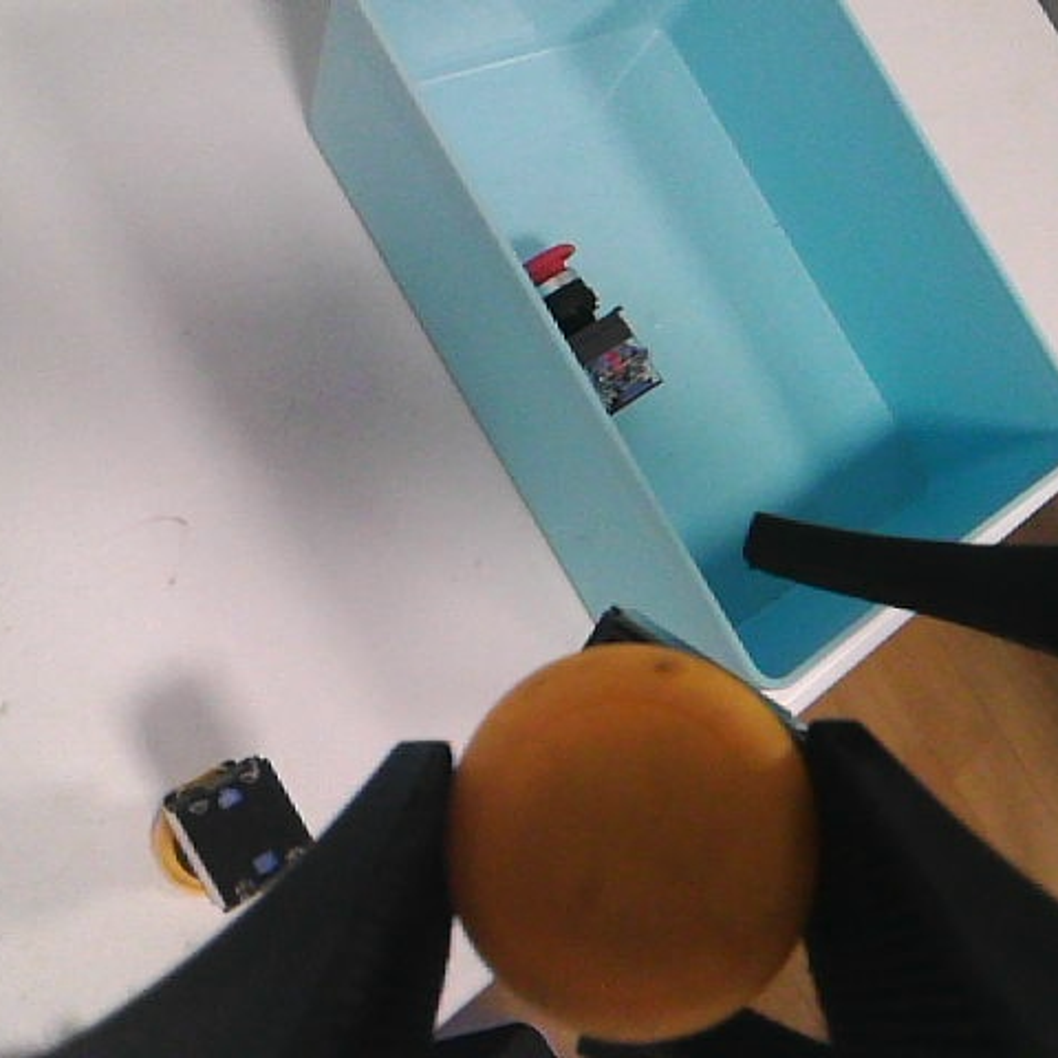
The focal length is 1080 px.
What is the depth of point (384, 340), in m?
0.457
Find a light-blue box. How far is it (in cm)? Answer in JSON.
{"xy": [730, 159], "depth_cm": 57.1}
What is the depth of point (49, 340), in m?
0.395
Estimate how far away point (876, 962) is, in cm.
9.5
